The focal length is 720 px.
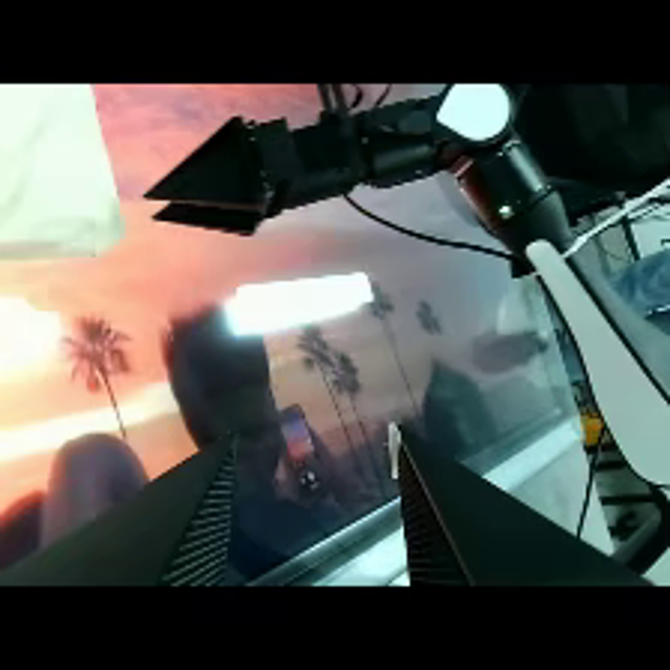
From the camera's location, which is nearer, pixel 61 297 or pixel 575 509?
pixel 61 297

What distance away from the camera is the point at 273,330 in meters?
0.67

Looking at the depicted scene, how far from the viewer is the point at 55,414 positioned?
483 millimetres

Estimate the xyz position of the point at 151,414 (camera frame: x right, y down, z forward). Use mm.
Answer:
(-122, 51, 542)

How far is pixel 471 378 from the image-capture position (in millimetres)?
948

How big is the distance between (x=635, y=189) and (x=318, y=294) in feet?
4.66

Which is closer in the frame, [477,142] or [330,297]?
[477,142]

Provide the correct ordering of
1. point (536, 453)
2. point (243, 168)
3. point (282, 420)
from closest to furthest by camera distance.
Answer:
point (243, 168)
point (282, 420)
point (536, 453)

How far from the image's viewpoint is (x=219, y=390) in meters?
0.60

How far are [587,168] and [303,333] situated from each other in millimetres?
1428

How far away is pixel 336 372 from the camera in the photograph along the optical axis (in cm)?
72.9

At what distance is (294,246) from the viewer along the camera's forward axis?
0.72m

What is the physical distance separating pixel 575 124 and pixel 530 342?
92.3 centimetres

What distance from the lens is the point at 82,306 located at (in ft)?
1.70

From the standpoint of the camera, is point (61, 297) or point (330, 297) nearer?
point (61, 297)

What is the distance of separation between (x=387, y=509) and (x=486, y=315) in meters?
0.39

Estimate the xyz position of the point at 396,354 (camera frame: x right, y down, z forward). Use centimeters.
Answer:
(9.6, 0.9, 82.1)

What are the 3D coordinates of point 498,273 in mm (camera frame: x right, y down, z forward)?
(281, -110, 1088)

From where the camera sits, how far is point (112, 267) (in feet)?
1.79

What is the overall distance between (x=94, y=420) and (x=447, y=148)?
315mm

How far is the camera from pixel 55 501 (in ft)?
1.54

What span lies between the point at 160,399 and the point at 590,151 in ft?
5.27

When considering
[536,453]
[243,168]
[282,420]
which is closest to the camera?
[243,168]
